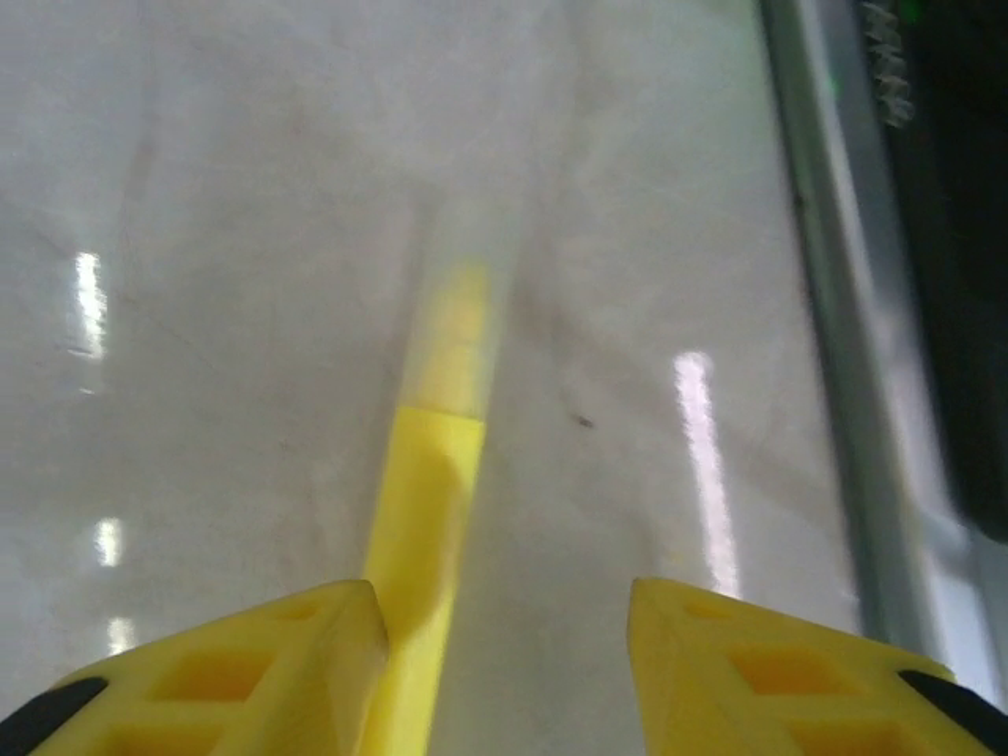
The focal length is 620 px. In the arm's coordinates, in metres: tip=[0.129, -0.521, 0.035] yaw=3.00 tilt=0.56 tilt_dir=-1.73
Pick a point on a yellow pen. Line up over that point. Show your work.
Yellow pen: at (422, 522)
Spot straight below the gripper: (498, 592)
Error right in the image: about -0.012 m
Error up in the image: about 0.012 m
Image right, in the arm's axes = (cos(yaw), sin(yaw)) = (cos(3.00), sin(3.00)) = (-0.990, 0.141)
Image up, in the arm's axes = (-sin(yaw), cos(yaw)) = (-0.141, -0.990)
Move = error right * image right + error up * image up = -0.012 * (-0.990, 0.141) + 0.012 * (-0.141, -0.990) = (0.010, -0.014) m
Goal = tip + move = (0.129, -0.521) + (0.010, -0.014) = (0.139, -0.535) m
Distance to move = sqrt(0.010^2 + (-0.014)^2) = 0.017 m
Lined up before moving (within 0.02 m)? 0.017 < 0.02, so yes
